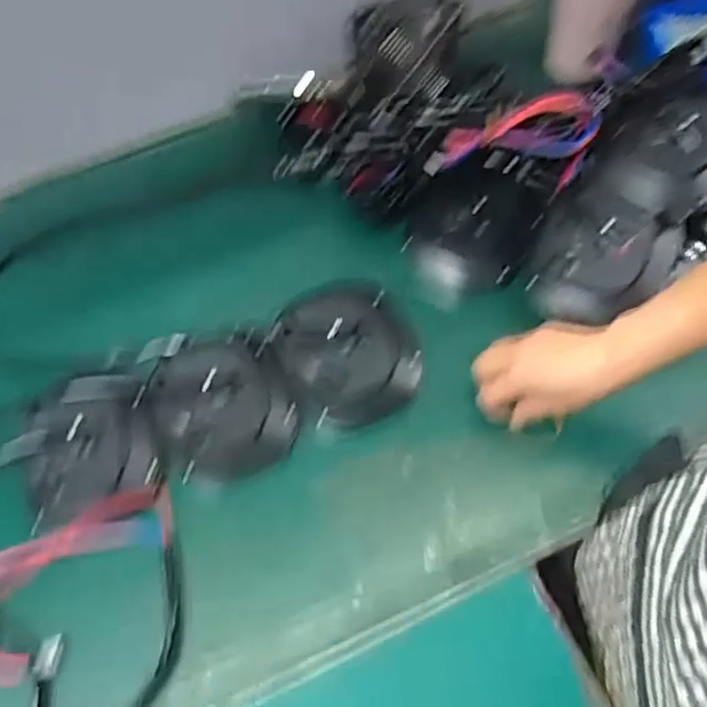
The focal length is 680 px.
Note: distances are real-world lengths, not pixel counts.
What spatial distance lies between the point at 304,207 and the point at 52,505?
0.360m

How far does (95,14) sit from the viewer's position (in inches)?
24.36

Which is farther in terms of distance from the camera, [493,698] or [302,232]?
[302,232]

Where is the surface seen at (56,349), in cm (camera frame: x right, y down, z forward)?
(-29.1, -0.4, 66.7)

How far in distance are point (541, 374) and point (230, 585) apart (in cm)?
30.0

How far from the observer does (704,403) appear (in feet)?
1.816

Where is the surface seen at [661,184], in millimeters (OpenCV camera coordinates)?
(267, -146, 595)

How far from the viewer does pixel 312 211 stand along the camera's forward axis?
683 mm

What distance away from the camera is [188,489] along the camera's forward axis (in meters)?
0.573

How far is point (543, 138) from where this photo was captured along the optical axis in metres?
0.596

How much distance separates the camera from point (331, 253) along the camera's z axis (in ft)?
2.217

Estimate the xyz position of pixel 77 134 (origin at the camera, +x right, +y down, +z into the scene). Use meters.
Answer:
(-0.323, -0.256, 0.793)

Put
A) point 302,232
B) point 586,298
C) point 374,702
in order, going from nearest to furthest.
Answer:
point 374,702, point 586,298, point 302,232

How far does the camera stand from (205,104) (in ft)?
2.471

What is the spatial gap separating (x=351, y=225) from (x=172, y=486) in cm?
30.2

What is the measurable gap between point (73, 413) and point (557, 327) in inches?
16.47

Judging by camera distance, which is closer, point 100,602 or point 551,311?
point 100,602

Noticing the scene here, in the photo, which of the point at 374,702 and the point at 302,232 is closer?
the point at 374,702

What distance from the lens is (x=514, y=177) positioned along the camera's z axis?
0.650 metres

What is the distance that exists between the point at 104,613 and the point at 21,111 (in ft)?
1.817

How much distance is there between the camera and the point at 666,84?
61.9 centimetres

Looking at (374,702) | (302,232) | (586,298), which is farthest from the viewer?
(302,232)

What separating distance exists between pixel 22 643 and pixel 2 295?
321mm
